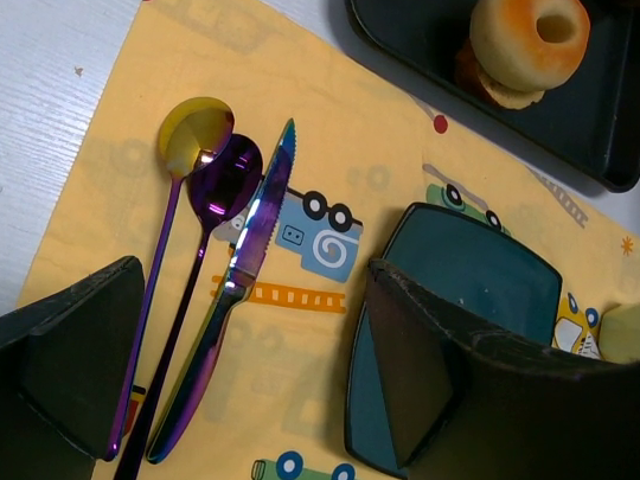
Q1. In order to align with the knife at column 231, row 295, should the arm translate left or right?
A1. left

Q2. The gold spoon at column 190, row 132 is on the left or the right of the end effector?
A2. left

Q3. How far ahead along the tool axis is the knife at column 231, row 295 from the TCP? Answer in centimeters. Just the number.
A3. 5.7

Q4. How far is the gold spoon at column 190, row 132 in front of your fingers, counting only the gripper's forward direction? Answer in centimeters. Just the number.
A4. 11.8

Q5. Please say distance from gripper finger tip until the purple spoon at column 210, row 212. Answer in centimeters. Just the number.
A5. 11.9

